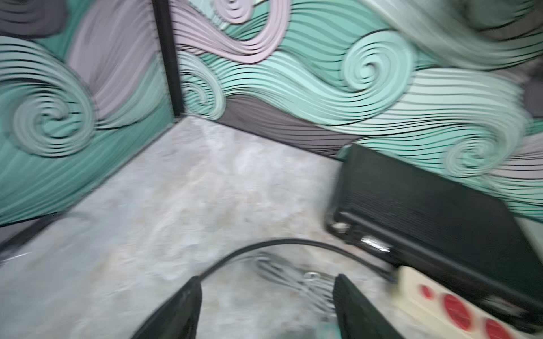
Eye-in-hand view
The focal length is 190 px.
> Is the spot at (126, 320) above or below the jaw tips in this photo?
In the photo, the spot at (126, 320) is below the jaw tips.
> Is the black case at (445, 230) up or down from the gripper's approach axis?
It's down.
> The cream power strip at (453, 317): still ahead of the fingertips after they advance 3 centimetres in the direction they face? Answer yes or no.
Yes
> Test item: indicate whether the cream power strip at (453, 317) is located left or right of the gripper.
Right, as far as I can tell.
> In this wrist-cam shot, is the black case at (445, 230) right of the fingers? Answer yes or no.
Yes
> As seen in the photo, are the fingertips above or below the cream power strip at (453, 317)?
In the photo, the fingertips are above the cream power strip at (453, 317).
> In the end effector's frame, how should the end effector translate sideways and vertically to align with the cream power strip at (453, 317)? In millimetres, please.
Move 228 millimetres right and 164 millimetres down.
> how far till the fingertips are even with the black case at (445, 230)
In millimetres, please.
I'd say 153 millimetres.
